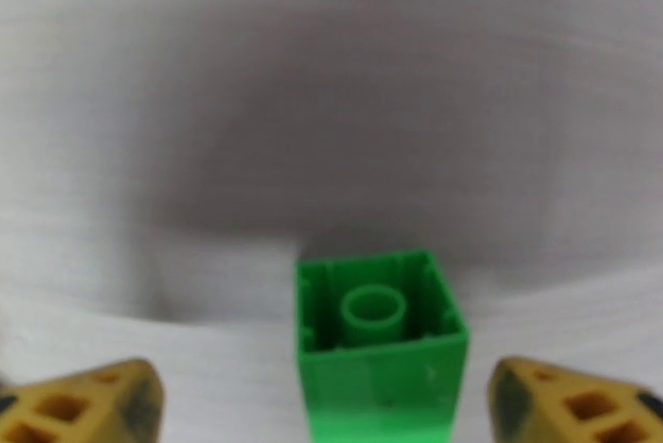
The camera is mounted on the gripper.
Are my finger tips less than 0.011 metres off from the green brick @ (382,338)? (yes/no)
No
